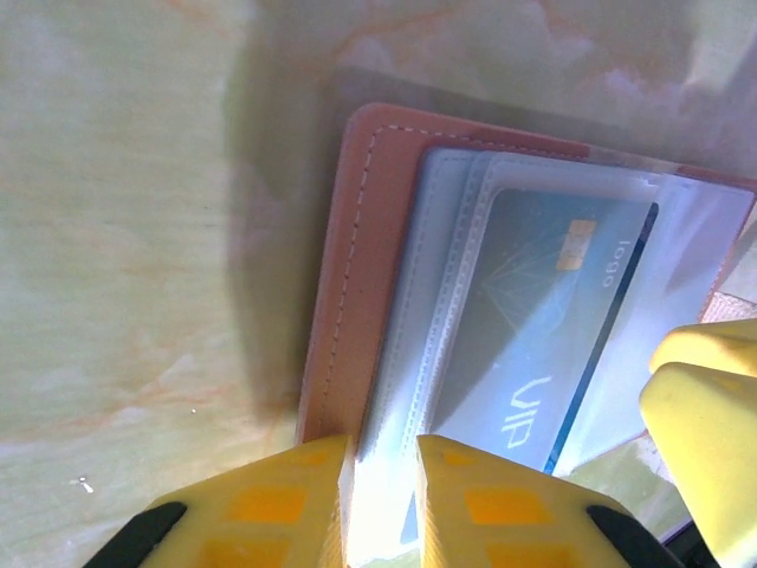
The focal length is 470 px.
The blue credit card is positioned to the gripper's right.
Counting only the direction the gripper points, the blue credit card is ahead of the jaw tips by two centimetres.
In the eye-in-hand camera, the up/down gap between the gripper's aim and the blue credit card is three centimetres up.
